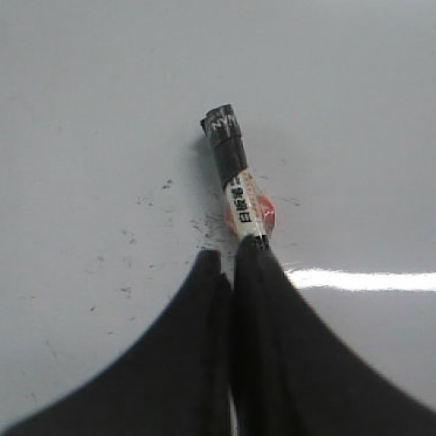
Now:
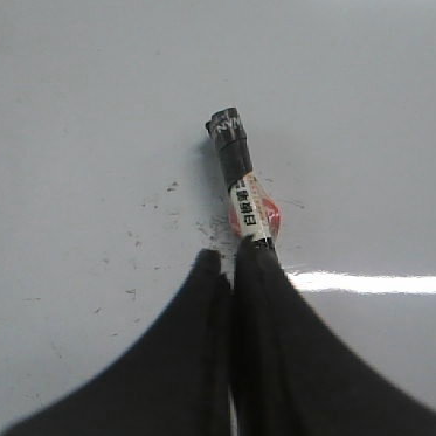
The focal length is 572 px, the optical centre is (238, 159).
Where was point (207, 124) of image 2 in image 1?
[202, 121]
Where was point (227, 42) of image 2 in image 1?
[222, 40]
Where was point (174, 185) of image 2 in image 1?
[169, 182]
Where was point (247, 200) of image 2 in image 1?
[242, 197]
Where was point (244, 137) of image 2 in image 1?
[239, 134]
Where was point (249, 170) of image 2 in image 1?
[244, 167]
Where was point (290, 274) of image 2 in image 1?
[287, 272]
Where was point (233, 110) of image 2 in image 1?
[228, 107]
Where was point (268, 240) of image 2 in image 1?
[263, 237]
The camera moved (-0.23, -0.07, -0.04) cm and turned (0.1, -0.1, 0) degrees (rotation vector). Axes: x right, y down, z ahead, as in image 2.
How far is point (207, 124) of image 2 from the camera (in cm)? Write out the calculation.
Match in image 1: (202, 121)
Lens distortion: small
Without the rotation = (202, 121) rotated by (-0.1, 0.1, 0) degrees = (203, 122)
Parallax in x = 203 - 207 = -4 px, too small to triangulate
Depth ~ 34.7 cm
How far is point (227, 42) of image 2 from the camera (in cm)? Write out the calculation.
Match in image 1: (222, 40)
Lens distortion: small
Without the rotation = (222, 40) rotated by (-0.1, 0.1, 0) degrees = (223, 41)
Parallax in x = 223 - 227 = -4 px, too small to triangulate
Depth ~ 37.7 cm
